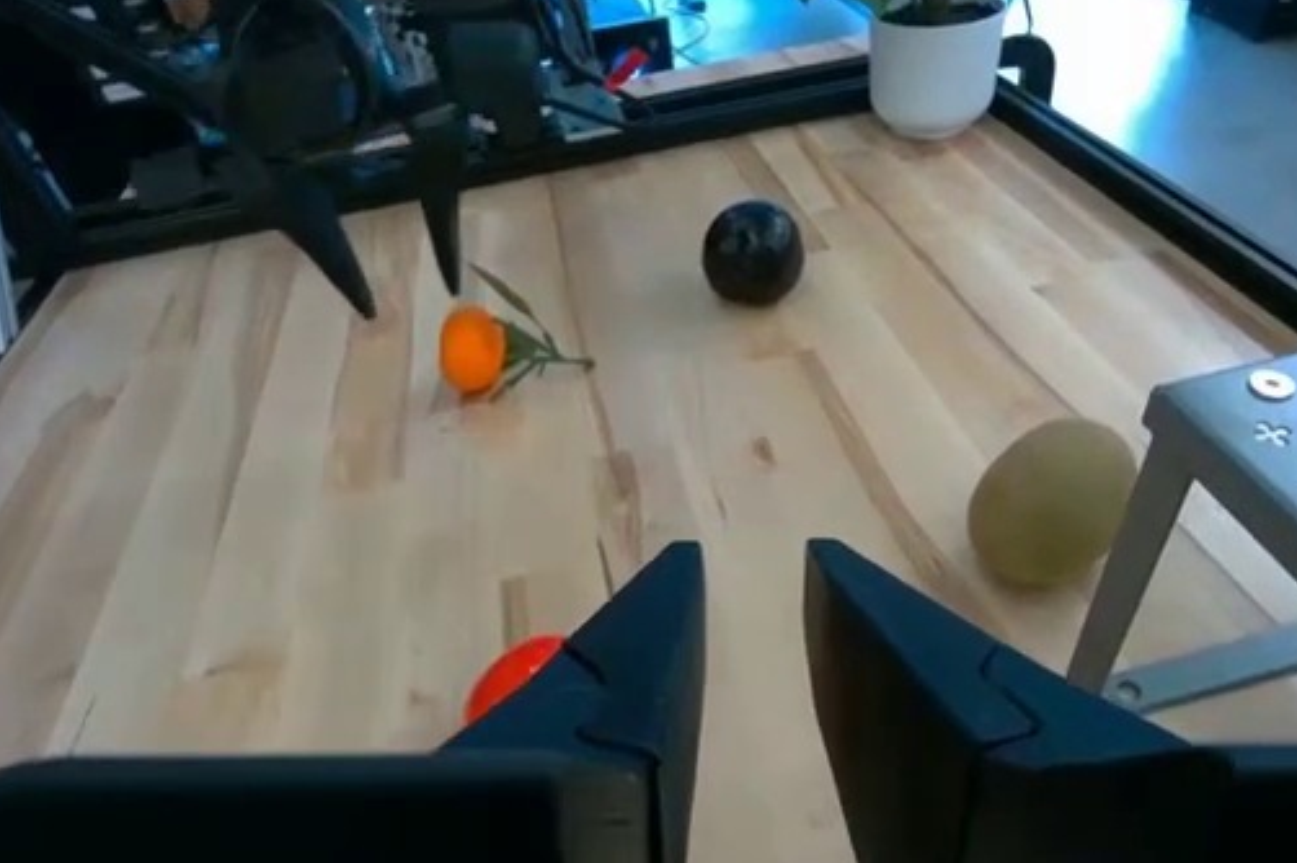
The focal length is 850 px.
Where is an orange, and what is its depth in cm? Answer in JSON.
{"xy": [474, 334], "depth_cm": 43.4}
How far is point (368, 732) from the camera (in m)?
0.308
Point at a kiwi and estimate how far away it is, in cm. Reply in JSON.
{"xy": [1052, 489], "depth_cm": 30.3}
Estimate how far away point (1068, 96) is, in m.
2.748
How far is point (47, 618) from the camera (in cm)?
36.8
